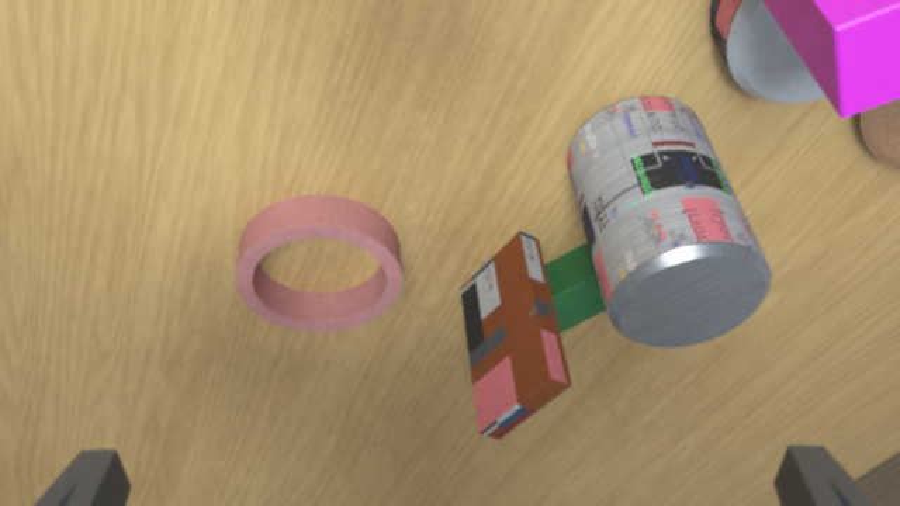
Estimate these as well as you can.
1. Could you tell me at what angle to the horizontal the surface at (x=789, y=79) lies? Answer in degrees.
0°
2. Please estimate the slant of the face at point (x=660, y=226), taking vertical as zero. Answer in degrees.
0°
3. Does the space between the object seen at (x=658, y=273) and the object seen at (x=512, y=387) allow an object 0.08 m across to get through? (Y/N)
N
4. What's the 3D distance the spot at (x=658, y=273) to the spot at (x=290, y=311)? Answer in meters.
0.24 m
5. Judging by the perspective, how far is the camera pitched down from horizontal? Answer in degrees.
42°
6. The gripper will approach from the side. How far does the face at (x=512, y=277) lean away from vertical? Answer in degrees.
0°
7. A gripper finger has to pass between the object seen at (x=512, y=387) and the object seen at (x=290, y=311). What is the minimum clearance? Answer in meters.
0.05 m
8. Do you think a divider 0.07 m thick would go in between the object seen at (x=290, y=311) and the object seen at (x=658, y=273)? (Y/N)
Y
